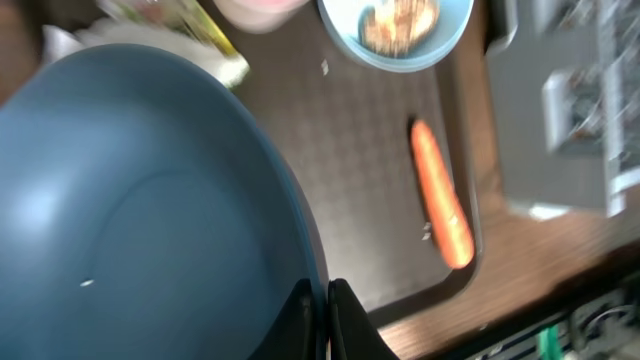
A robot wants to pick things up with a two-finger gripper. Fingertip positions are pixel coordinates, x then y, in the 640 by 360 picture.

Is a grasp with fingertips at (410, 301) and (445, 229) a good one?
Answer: No

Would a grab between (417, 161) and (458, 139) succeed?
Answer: No

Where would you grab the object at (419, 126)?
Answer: [[411, 205], [453, 184]]

